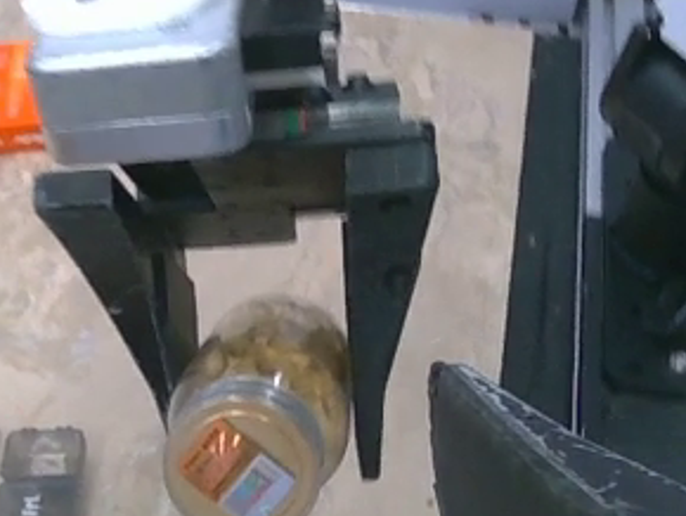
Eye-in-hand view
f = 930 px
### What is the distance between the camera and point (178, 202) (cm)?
27.4 cm

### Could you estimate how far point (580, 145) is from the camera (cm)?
64.0 cm

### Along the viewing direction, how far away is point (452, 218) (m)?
0.587 m

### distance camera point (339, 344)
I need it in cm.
28.9 cm

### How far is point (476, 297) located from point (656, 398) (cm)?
10.9 cm

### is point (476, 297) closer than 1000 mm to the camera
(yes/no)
Yes

